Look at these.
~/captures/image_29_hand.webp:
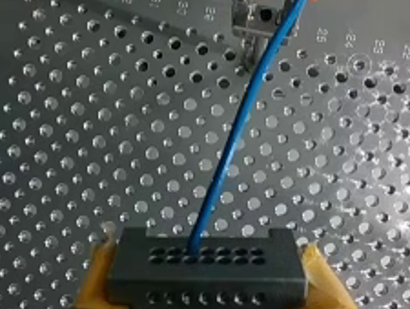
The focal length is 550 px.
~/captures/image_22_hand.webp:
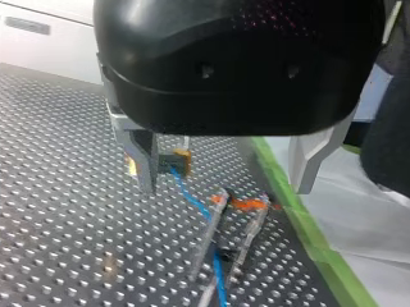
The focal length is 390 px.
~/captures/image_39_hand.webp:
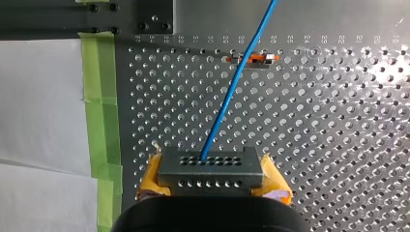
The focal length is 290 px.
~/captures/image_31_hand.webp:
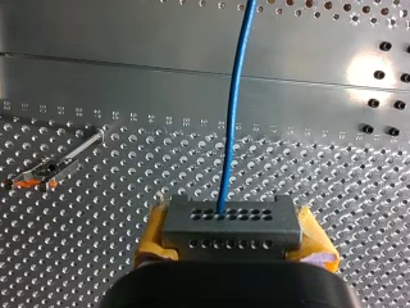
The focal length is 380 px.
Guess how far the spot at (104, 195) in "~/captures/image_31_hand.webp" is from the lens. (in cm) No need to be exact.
47 cm
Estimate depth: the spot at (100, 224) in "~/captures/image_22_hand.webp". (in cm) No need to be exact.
41 cm
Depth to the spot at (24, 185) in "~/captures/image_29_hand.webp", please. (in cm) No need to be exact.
40 cm
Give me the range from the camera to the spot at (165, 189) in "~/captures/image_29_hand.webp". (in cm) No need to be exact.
40 cm
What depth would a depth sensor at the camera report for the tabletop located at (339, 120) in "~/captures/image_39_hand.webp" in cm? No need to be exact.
37 cm
